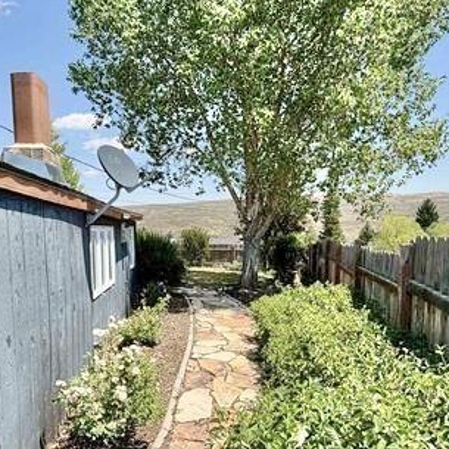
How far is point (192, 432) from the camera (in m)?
4.492
